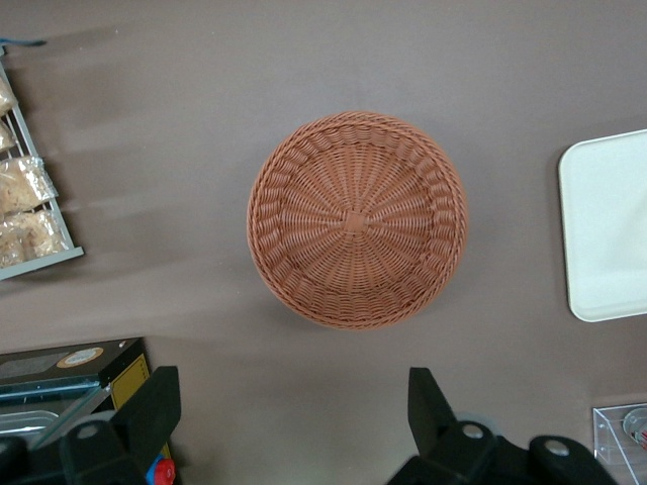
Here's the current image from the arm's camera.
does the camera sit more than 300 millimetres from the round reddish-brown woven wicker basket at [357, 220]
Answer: yes
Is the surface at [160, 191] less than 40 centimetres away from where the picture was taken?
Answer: no
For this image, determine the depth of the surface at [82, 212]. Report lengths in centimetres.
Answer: 59.5 centimetres
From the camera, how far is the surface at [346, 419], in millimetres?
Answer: 644 millimetres
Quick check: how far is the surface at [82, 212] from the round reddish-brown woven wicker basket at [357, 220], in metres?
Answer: 0.418 metres
